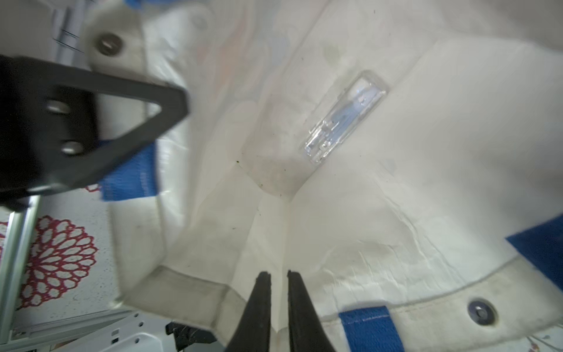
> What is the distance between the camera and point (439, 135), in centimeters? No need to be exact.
24cm.
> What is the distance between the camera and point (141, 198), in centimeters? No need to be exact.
14cm.
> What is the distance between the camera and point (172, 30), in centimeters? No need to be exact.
11cm.
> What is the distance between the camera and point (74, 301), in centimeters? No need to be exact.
53cm.
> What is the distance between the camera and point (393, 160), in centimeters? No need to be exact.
27cm.
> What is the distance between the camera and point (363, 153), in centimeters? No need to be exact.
30cm.
